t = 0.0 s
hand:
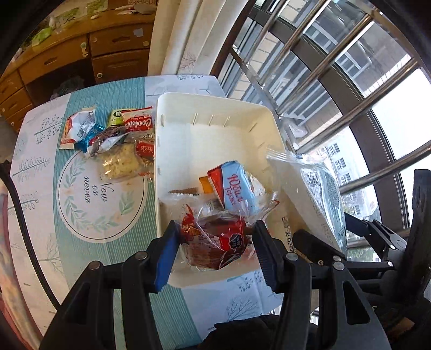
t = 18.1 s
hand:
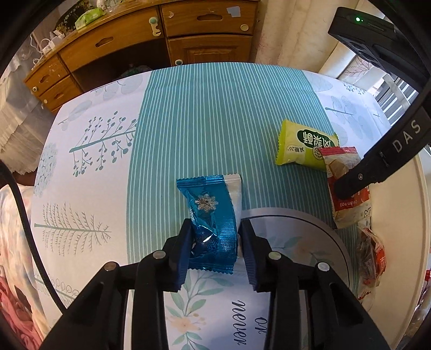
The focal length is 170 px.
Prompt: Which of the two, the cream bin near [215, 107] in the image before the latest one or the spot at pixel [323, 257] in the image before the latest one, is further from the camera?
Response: The cream bin near [215, 107] in the image before the latest one is the more distant one.

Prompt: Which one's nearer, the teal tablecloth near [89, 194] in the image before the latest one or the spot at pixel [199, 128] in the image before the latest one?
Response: The teal tablecloth near [89, 194] in the image before the latest one is the nearer one.

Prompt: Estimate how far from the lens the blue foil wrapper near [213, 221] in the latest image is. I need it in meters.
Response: Its depth is about 0.106 m.

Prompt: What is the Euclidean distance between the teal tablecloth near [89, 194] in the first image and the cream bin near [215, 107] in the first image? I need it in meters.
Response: Roughly 0.311 m in a straight line.

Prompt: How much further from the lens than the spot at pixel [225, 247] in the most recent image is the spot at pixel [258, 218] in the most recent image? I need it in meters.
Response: I'd say 0.032 m.

